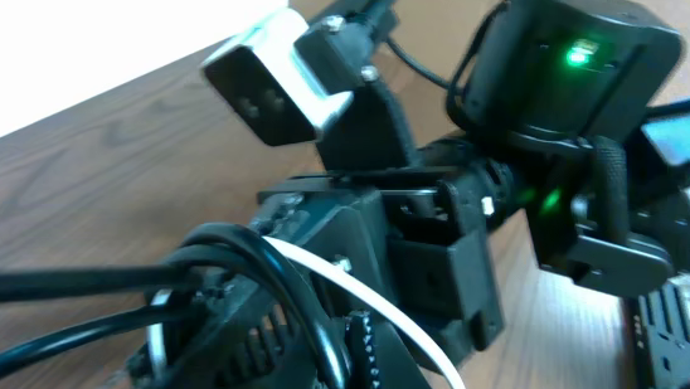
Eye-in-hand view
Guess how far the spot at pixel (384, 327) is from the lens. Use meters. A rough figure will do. That's 0.08 meters.
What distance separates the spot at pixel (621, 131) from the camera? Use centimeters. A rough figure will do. The depth is 17 centimeters.
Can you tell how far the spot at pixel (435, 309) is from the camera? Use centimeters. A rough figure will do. 14 centimeters, roughly.
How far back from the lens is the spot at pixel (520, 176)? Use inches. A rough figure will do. I'd estimate 7 inches.
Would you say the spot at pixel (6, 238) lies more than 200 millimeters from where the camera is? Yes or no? Yes
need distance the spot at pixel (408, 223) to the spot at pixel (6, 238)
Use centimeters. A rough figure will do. Roughly 41 centimeters in a straight line.
